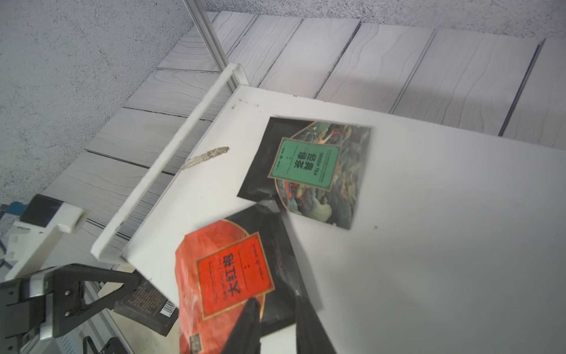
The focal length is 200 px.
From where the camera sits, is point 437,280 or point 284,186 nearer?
point 437,280

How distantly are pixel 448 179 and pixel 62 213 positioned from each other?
366 millimetres

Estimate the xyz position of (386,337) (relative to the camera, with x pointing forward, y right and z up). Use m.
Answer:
(0.107, 0.058, -0.075)

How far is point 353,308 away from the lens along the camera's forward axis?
11.6 cm

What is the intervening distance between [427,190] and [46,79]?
0.625 m

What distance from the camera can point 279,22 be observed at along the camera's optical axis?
44.0cm

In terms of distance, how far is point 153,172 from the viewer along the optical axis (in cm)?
16.3

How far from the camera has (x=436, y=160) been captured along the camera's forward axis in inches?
5.44

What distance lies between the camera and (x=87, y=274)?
0.218 m

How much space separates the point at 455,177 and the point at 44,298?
0.361 m

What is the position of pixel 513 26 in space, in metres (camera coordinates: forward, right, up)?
(0.266, 0.312, 0.201)

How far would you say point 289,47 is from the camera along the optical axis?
0.453 m

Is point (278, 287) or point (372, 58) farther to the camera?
point (372, 58)

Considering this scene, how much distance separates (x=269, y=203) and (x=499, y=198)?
144mm

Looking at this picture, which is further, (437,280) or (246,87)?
(246,87)

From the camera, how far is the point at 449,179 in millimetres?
131

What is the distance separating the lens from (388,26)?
0.338 metres

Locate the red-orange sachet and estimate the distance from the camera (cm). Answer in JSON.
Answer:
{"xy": [226, 275], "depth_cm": 13.6}
